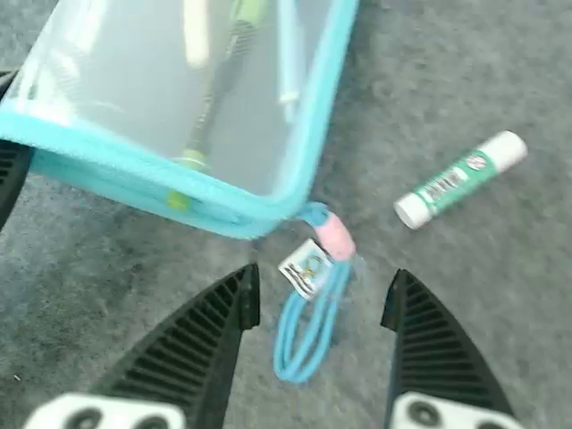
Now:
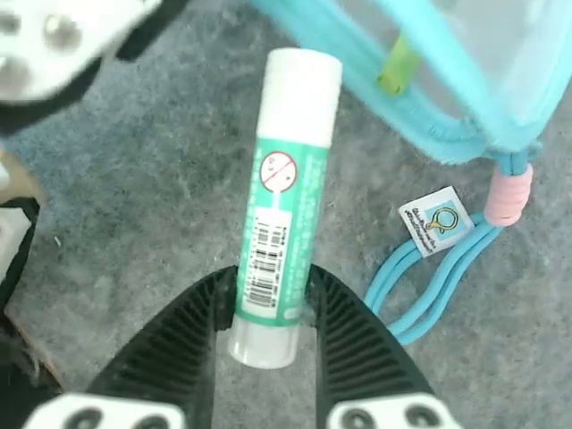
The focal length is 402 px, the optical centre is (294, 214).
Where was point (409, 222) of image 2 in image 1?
[289, 275]
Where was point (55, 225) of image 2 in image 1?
[12, 366]
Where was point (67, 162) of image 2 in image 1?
[8, 314]
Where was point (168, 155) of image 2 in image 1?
[85, 283]
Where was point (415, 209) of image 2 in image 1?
[290, 264]
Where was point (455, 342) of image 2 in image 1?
[363, 360]
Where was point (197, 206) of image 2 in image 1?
[118, 315]
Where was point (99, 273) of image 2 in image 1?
[56, 394]
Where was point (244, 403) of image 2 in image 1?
out of view
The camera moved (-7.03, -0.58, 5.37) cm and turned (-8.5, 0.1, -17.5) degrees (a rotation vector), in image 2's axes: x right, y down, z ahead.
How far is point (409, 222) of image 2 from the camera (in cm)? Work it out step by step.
Same point in image 1: (289, 275)
Lens distortion: small
Corrected for the turn = (289, 275) rotated by (8.5, -0.1, 17.5) degrees = (279, 211)
Shift in x = 279 - 409 = -130 px
Pixels from centre = 279 - 294 = -15 px
Depth = (focal length * move right - pixels from centre * move ahead) / shift = (402 * (-7.03) - (-15) * 5.37) / (-130) = (-2826.06 - (-80.55)) / (-130) = -2745.51 / (-130) = 21.1 cm
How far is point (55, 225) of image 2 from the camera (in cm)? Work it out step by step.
Same point in image 1: (12, 366)
Lens distortion: small
Corrected for the turn = (12, 366) rotated by (8.5, -0.1, 17.5) degrees = (-4, 214)
Shift in x = -4 - 55 = -59 px
Pixels from centre = -4 - 294 = -298 px
Depth = (focal length * move right - pixels from centre * move ahead) / shift = (402 * (-7.03) - (-298) * 5.37) / (-59) = (-2826.06 - (-1600.26)) / (-59) = -1225.8 / (-59) = 20.8 cm
